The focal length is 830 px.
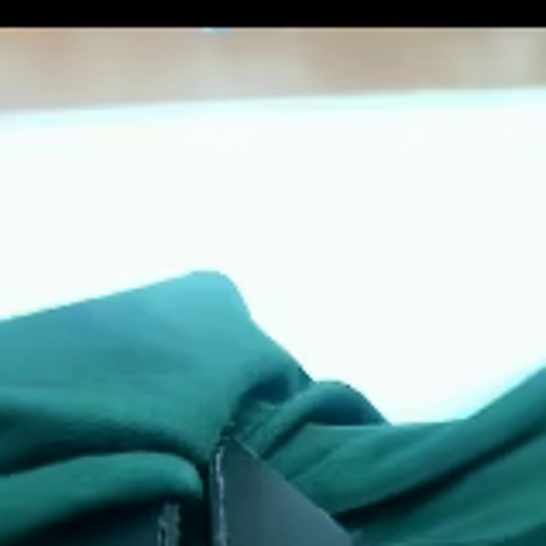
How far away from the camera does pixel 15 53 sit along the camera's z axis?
758 millimetres

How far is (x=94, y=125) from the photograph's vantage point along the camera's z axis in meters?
0.77

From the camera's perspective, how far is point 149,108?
0.81m

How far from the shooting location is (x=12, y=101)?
758 mm

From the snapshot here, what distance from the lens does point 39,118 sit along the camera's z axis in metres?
0.76

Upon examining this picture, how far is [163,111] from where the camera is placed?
0.81 meters

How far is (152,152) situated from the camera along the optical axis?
77.2cm
